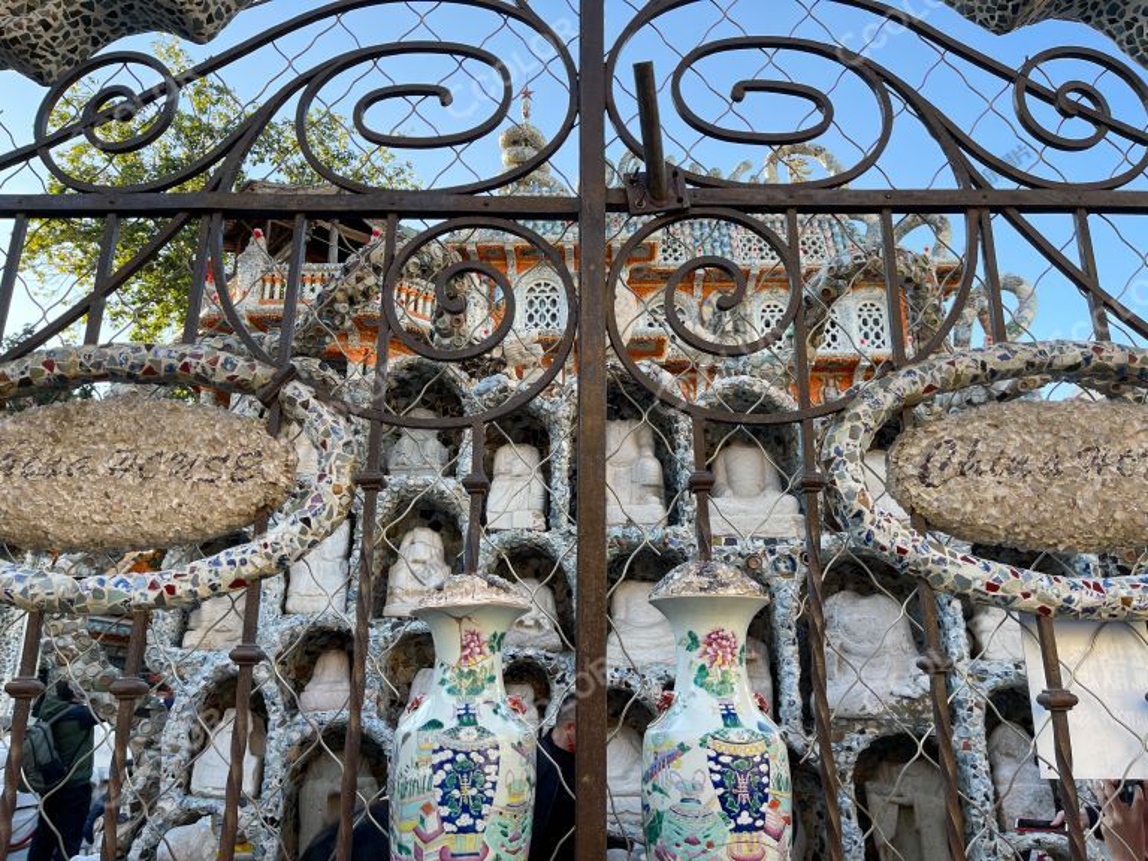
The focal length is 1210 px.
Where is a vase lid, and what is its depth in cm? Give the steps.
Position in the image: (474, 594)
Edges: (423, 598), (528, 598)
Span in the image = 528 − 423 = 105 px
Actual span ≈ 16.6 cm
Distance = focal length × actual span ÷ span in the image = 1210 × 16.6 ÷ 105 = 191.3 cm
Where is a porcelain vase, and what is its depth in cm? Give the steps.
Position in the image: (713, 730)
Edges: (704, 562), (719, 858)
Span in the image = √((719 − 704)² + (858 − 562)²) = 296 px
Actual span ≈ 44.5 cm
Distance = focal length × actual span ÷ span in the image = 1210 × 44.5 ÷ 296 = 181.9 cm
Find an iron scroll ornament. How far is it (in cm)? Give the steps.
Position in the image: (737, 298)
Edges: (606, 322), (970, 292)
Span in the image = √((970 − 606)² + (322 − 292)²) = 365 px
Actual span ≈ 62.2 cm
Distance = focal length × actual span ÷ span in the image = 1210 × 62.2 ÷ 365 = 206.2 cm
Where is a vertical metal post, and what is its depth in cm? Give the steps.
Position in the image: (926, 591)
Edges: (885, 210), (957, 855)
Span in the image = √((957 − 885)² + (855 − 210)²) = 649 px
Actual span ≈ 102.0 cm
Distance = focal length × actual span ÷ span in the image = 1210 × 102.0 ÷ 649 = 190.2 cm
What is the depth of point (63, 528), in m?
1.978
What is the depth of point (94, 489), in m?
1.975
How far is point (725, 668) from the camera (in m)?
1.883
